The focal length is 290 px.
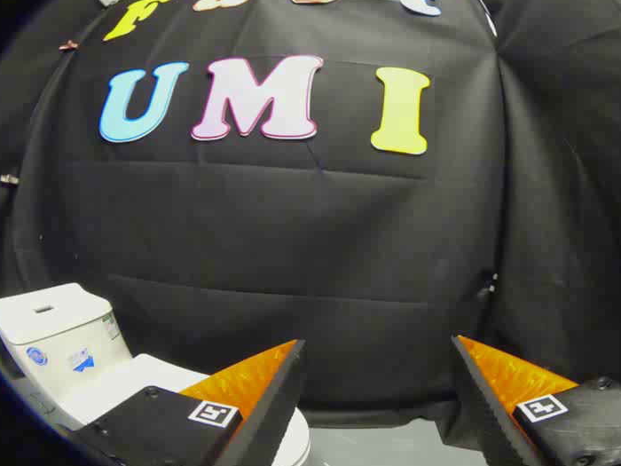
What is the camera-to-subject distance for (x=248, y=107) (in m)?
0.791

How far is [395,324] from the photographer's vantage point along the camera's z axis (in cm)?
78.2

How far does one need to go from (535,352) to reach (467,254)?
429 millimetres

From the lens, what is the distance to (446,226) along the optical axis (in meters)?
0.779

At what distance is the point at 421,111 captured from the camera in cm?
77.8

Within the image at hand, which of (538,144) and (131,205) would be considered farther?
(131,205)

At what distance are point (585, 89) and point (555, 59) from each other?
0.176m

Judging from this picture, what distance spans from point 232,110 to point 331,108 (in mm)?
300

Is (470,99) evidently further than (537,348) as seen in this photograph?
Yes

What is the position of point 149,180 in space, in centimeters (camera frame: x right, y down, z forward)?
(-51.3, -17.3, 79.7)

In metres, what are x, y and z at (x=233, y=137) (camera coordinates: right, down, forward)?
(-0.236, -0.311, 0.791)

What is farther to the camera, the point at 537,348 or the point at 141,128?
the point at 141,128

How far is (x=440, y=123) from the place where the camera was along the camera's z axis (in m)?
0.777

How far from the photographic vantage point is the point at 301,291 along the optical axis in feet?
2.582

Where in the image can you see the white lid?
[135, 383]

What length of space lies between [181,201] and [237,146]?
0.796 ft

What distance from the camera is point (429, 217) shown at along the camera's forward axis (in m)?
0.779

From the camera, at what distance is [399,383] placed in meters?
0.782
